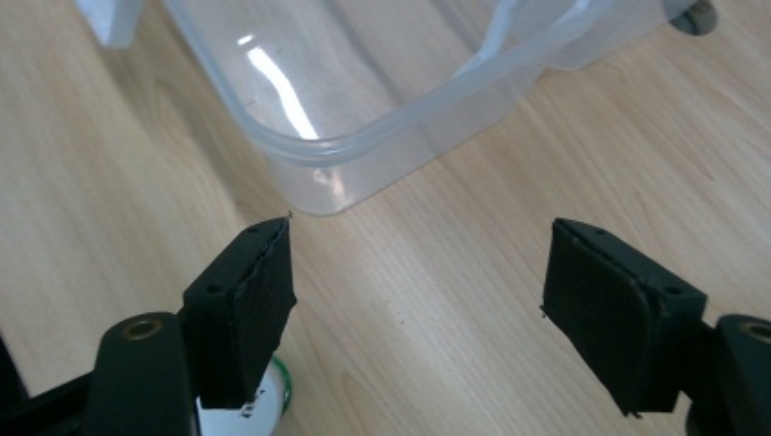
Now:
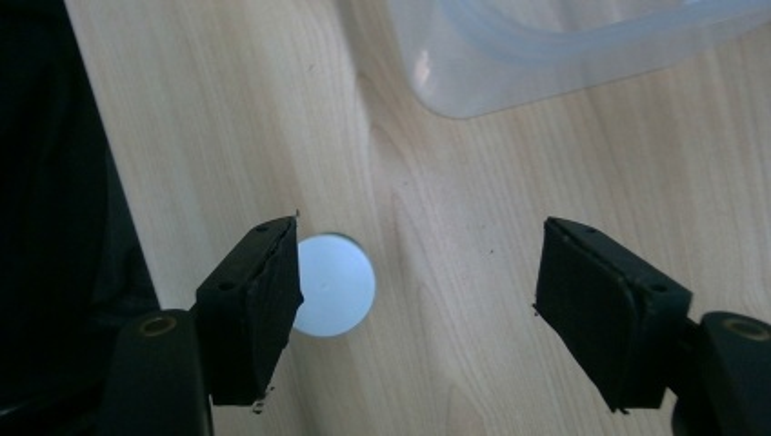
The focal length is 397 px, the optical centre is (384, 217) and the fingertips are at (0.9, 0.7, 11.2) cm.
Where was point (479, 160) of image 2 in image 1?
[364, 244]
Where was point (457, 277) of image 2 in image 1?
[377, 356]
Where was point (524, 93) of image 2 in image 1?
[386, 176]
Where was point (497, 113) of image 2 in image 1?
[368, 199]
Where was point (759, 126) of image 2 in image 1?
[586, 146]
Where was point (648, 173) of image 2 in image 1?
[515, 210]
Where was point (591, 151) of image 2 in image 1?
[461, 206]
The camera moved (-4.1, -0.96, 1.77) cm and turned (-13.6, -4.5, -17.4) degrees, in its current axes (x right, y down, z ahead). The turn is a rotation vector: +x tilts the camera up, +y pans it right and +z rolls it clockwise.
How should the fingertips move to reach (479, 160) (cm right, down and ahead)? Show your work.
In image 1: (364, 244)
Lens distortion: small
Without the rotation = (364, 244) rotated by (13.6, 4.5, 17.4) degrees = (402, 148)
Parallax in x = 402 - 479 = -77 px
Pixels from centre = 402 - 384 = 18 px
Depth = (focal length * move right - pixels from centre * move ahead) / parallax = (397 * (-4.1) - 18 * 1.77) / (-77) = (-1627.7 - 31.86) / (-77) = -1659.56 / (-77) = 21.6 cm
Right of the camera = (x - centre x) * depth / focal length = (479 - 384) * 21.6 / 397 = 5.2 cm
Down from the camera = (y - centre y) * depth / focal length = (160 - 217) * 21.6 / 397 = -3.1 cm
Offset = (right, down, depth) - fingertips = (5.2, -3.1, 21.6) - (0.9, 0.7, 11.2) = (4.3, -3.8, 10.4) cm
Between the fingers? no
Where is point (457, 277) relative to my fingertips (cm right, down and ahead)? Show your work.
In image 1: (377, 356)
Lens distortion: small
Without the rotation = (377, 356) rotated by (13.6, 4.5, 17.4) degrees = (382, 254)
Parallax in x = 382 - 457 = -75 px
Pixels from centre = 382 - 384 = -2 px
Depth = (focal length * move right - pixels from centre * move ahead) / parallax = (397 * (-4.1) - (-2) * 1.77) / (-75) = (-1627.7 - (-3.54)) / (-75) = -1624.16 / (-75) = 21.7 cm
Right of the camera = (x - centre x) * depth / focal length = (457 - 384) * 21.7 / 397 = 4.0 cm
Down from the camera = (y - centre y) * depth / focal length = (277 - 217) * 21.7 / 397 = 3.3 cm
Offset = (right, down, depth) - fingertips = (4.0, 3.3, 21.7) - (0.9, 0.7, 11.2) = (3.1, 2.6, 10.5) cm
Between the fingers? no
